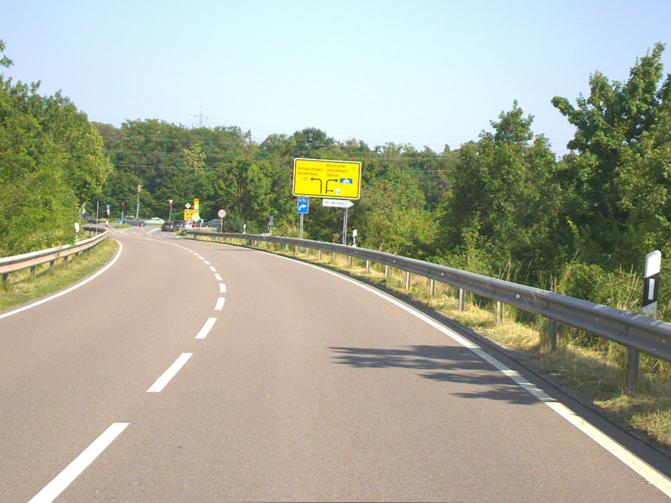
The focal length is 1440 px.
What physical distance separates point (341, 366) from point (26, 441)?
5576 mm

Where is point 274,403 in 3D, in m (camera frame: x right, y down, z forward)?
(-0.52, 1.26, 12.05)

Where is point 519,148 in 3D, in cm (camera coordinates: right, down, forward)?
(607, -339, 4739)

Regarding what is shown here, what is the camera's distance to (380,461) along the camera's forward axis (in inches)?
361

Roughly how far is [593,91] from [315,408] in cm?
2166

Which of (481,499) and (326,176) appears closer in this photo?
(481,499)

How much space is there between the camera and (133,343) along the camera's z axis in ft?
58.0

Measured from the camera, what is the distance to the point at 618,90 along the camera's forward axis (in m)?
31.8

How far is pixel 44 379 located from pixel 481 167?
122ft

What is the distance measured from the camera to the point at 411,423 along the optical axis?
10855 millimetres

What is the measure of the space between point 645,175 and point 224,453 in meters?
19.8

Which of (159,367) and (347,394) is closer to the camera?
(347,394)

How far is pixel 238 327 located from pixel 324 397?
789 centimetres

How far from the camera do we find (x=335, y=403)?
12.1 meters

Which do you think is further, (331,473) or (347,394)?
(347,394)

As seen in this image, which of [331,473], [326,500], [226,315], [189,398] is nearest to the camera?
[326,500]

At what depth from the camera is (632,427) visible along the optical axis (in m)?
10.8

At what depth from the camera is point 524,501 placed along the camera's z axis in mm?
7972

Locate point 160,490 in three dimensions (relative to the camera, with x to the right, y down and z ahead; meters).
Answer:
(-1.00, 1.35, 8.17)

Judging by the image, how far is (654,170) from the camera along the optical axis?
92.8 feet

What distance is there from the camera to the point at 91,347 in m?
16.9

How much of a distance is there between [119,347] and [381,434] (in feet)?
24.0

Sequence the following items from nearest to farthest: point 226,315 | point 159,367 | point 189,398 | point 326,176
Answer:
point 189,398 → point 159,367 → point 226,315 → point 326,176
